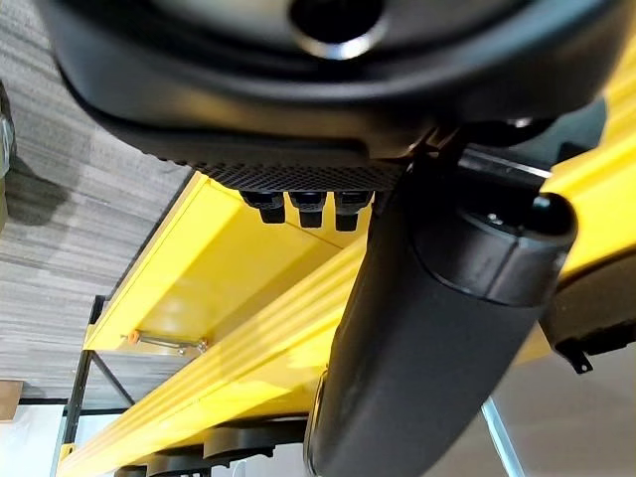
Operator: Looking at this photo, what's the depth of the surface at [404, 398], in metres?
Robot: ~0.075 metres.
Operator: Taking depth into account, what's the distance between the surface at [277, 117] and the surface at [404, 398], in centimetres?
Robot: ~7.0 centimetres.
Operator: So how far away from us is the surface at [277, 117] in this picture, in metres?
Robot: ~0.054 metres.
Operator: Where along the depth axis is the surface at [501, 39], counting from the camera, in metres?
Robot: ~0.040 metres.
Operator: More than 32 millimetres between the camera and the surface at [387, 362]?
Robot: Yes.
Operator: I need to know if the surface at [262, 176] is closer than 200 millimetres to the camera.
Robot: Yes.
